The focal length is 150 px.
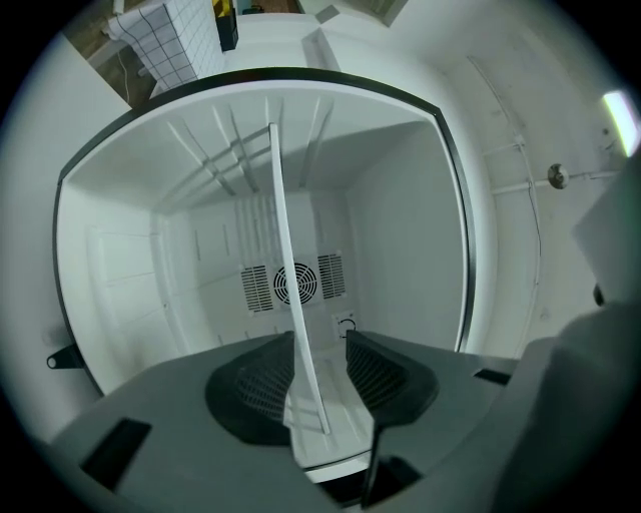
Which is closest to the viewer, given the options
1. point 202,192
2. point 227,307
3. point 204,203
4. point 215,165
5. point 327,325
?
point 215,165

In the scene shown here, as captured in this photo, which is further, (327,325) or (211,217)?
(327,325)

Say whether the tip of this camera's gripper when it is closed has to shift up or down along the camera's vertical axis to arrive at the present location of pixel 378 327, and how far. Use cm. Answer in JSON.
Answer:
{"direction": "down", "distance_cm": 8.0}

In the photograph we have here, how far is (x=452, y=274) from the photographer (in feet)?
0.423

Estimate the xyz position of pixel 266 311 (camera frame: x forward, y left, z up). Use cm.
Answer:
(27.8, 10.5, -10.4)

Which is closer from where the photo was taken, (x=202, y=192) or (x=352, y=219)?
(x=202, y=192)

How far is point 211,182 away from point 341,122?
184 millimetres

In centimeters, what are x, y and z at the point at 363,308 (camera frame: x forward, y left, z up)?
(30.9, -9.1, -10.8)

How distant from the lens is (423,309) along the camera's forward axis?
0.169m

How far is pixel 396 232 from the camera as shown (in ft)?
0.648

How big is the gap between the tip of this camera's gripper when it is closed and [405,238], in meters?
0.150

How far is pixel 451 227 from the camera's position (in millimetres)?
123

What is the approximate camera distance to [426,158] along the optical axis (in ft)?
0.411

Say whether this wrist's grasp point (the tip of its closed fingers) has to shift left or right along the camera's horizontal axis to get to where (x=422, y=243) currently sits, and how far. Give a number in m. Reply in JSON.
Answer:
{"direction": "right", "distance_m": 0.113}

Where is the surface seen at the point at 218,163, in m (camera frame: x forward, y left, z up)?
(0.140, 0.118, 0.110)

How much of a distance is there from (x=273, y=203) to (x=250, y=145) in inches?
5.54

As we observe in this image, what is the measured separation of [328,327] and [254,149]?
1.065ft

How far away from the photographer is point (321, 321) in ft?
0.983

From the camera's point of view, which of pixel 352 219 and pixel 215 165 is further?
pixel 352 219

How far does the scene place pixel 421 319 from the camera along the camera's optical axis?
0.172 metres

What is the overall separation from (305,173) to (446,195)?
7.38 inches

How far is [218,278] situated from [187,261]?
0.242 ft

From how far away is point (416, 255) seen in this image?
6.77 inches

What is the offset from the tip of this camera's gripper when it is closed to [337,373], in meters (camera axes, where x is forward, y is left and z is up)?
(0.169, -0.027, -0.195)

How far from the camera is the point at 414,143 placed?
0.425 ft

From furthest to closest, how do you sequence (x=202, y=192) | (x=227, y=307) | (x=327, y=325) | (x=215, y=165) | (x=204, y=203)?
(x=327, y=325) → (x=227, y=307) → (x=204, y=203) → (x=202, y=192) → (x=215, y=165)

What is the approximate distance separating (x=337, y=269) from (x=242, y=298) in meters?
0.194
